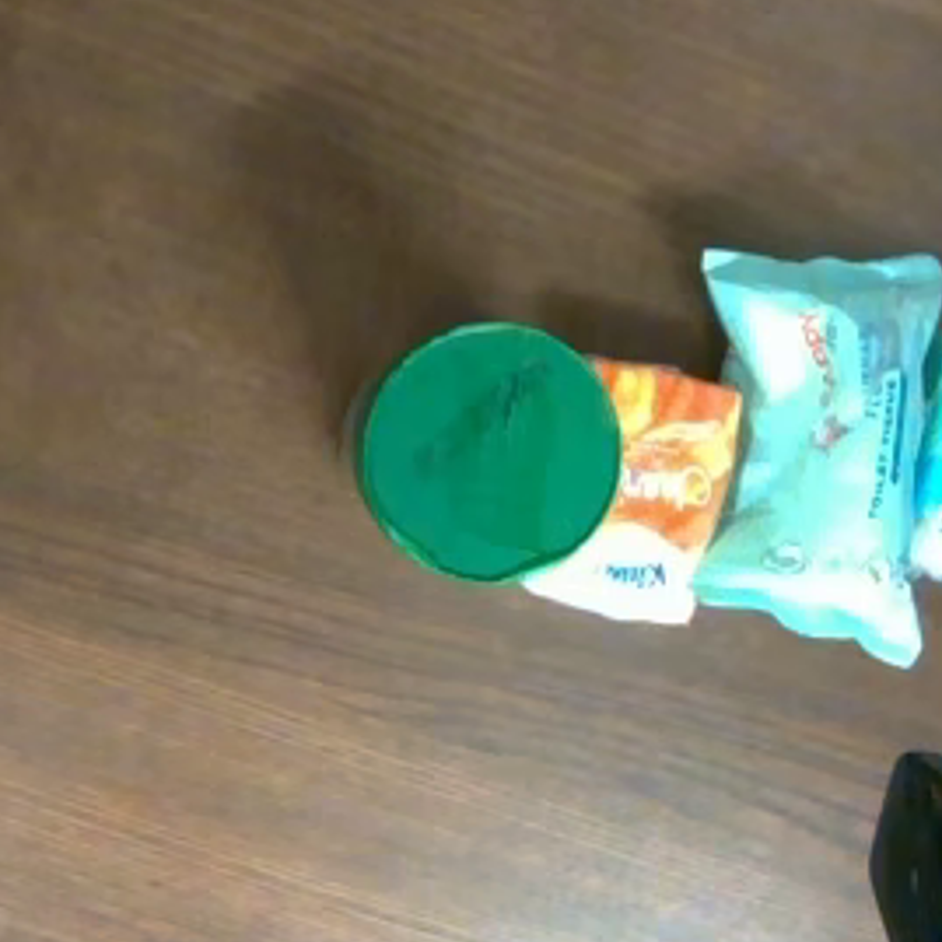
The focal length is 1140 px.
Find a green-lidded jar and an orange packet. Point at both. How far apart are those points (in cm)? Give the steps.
Green-lidded jar: pixel (488, 418), depth ≈ 28.5 cm
Orange packet: pixel (621, 579), depth ≈ 34.0 cm
Offset across the image ≈ 6.7 cm
Depth offset = 34.0 - 28.5 = 5.5 cm
Total distance = sqrt(offset across the image^2 + depth offset^2) = sqrt(6.7^2 + 5.5^2) = 8.7 cm
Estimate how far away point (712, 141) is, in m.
0.370
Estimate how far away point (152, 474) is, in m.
0.364
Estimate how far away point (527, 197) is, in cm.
36.8
